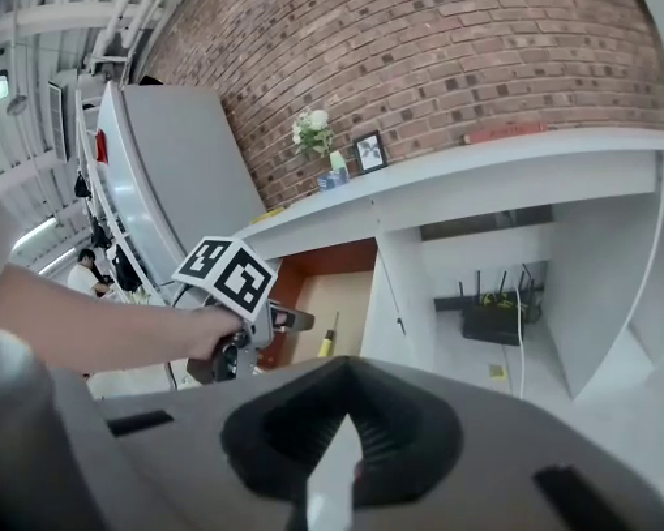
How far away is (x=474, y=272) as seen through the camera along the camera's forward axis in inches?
27.09

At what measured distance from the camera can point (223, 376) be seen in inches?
7.70

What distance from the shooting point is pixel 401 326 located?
0.388 meters

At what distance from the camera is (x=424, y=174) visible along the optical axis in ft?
0.604

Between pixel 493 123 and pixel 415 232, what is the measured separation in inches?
19.83

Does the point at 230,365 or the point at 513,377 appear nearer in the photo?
the point at 230,365

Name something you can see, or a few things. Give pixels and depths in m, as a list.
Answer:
- screwdriver [326,345]: 0.399 m
- router [498,309]: 0.661 m
- drawer [334,281]: 0.507 m

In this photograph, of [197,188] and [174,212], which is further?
[197,188]

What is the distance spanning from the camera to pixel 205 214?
2.349 feet

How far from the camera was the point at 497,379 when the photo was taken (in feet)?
1.576

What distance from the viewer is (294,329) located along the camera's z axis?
28.0 cm

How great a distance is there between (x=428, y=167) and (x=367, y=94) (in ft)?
2.207

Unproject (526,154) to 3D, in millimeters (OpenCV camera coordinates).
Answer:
(187, -110, 122)

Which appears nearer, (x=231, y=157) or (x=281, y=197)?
(x=231, y=157)

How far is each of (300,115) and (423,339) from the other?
35.19 inches

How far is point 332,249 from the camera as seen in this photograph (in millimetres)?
443

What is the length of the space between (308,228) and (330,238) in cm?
4.7

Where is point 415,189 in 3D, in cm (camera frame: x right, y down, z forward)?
(11.8, -10.9, 25.4)
